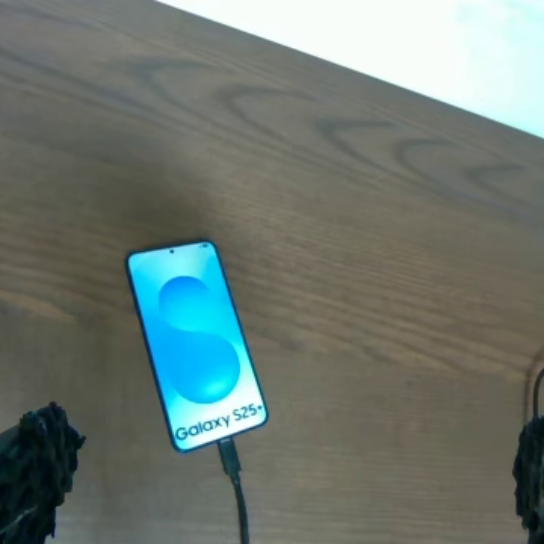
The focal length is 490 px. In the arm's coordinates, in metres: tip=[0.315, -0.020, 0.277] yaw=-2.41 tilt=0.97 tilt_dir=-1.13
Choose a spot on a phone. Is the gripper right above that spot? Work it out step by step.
Phone: at (206, 378)
Going straight down, the gripper lands at: (129, 489)
Offset right in the image ~ 0.043 m
Offset up in the image ~ 0.078 m
Image right, in the arm's axes = (cos(yaw), sin(yaw)) = (cos(-2.41), sin(-2.41)) = (-0.744, -0.668)
Image up, in the arm's axes = (-sin(yaw), cos(yaw)) = (0.668, -0.744)
Move = offset right * image right + offset up * image up = 0.043 * (-0.744, -0.668) + 0.078 * (0.668, -0.744) = (0.020, -0.087) m
New position = tip + move = (0.315, -0.020) + (0.020, -0.087) = (0.335, -0.107) m
Distance to move = sqrt(0.020**2 + (-0.087)**2) = 0.089 m
Lined up (within 0.02 m)? 0.089 >= 0.02, so no
